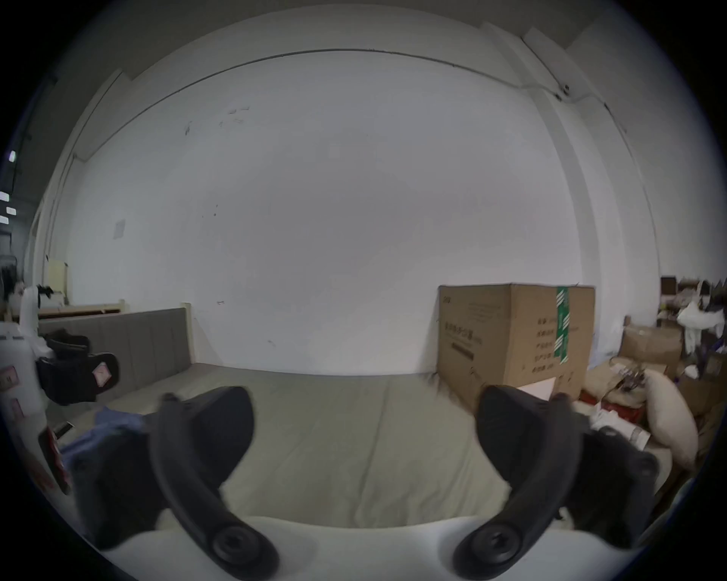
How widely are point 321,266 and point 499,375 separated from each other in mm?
950

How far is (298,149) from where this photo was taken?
1117 mm

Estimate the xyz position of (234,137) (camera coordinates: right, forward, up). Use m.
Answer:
(-0.926, 1.102, 1.108)

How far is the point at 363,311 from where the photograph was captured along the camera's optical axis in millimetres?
1129

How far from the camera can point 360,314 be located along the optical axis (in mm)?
1129

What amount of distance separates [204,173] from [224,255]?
68.6 cm

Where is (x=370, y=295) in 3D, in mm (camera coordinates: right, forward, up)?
(40, 1131, -23)

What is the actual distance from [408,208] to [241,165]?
3.639 ft

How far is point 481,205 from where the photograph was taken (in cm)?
114.0

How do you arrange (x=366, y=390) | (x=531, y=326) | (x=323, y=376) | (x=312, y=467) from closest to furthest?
(x=312, y=467) < (x=531, y=326) < (x=366, y=390) < (x=323, y=376)

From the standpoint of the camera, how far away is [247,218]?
43.49 inches

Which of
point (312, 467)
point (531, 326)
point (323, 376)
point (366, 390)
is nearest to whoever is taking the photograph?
point (312, 467)

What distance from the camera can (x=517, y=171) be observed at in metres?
1.137

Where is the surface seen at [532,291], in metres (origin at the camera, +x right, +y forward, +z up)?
(0.530, 0.539, -0.002)

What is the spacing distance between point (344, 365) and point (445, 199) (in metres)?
1.114

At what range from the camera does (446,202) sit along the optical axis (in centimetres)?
113.7

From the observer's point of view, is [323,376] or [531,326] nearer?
[531,326]

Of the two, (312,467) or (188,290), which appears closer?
(312,467)

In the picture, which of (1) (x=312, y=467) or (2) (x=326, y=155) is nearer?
(1) (x=312, y=467)

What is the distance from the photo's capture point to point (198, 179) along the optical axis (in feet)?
3.577

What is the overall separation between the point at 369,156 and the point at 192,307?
1454 millimetres

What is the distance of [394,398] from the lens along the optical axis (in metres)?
0.836

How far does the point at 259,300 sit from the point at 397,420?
0.922 metres
